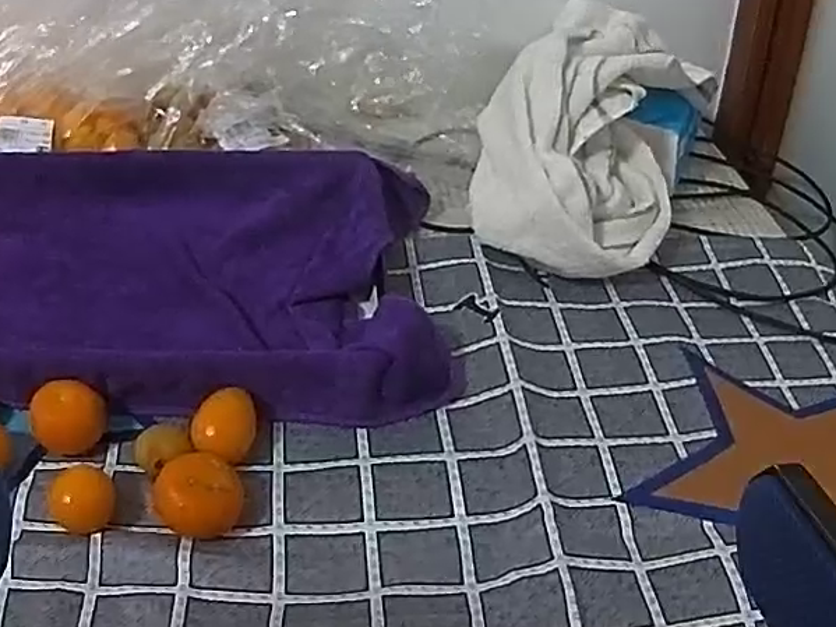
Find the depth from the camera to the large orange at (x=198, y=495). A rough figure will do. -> roughly 37 cm
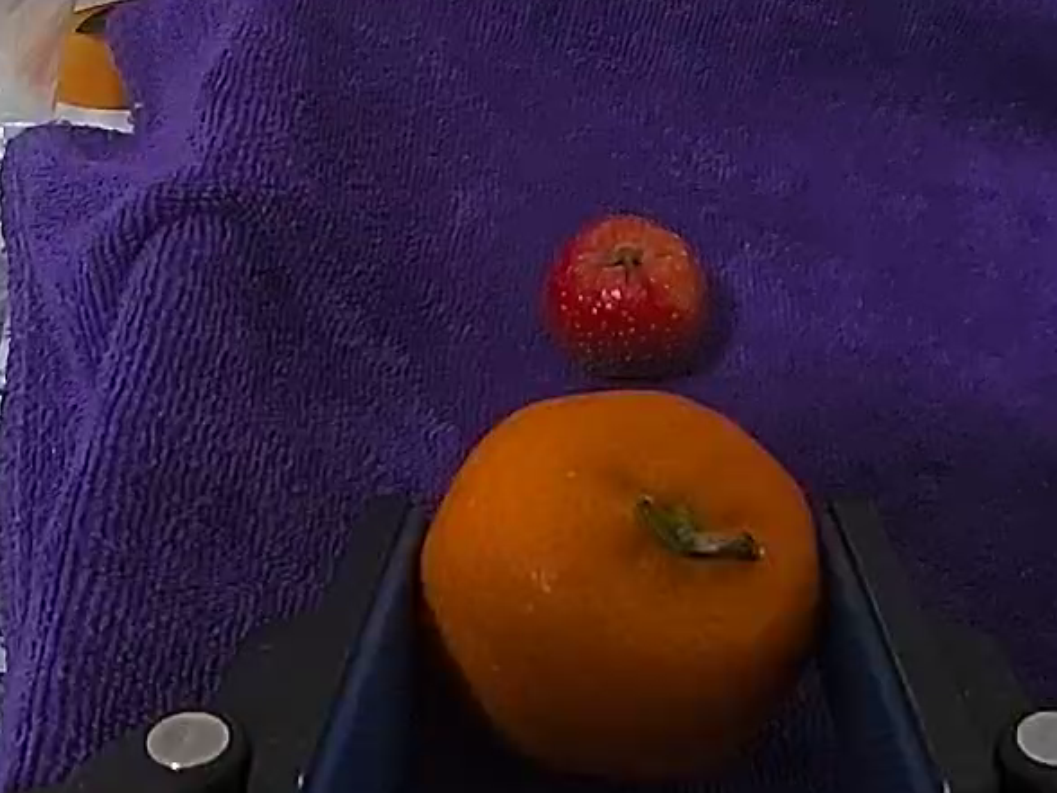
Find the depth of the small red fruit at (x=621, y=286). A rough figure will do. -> roughly 15 cm
